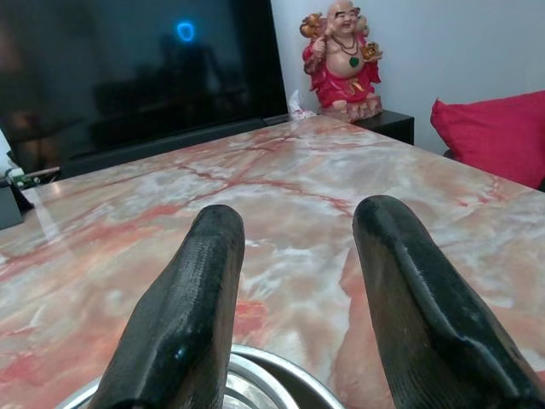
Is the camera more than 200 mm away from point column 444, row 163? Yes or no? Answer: Yes.
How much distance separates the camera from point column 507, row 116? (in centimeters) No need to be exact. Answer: 87 cm.
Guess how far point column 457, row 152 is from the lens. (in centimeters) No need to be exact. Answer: 90 cm.
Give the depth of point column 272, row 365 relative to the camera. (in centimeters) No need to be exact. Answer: 20 cm.
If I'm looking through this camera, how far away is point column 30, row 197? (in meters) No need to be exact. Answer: 0.73 m.
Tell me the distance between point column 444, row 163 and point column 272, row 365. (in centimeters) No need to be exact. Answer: 40 cm.
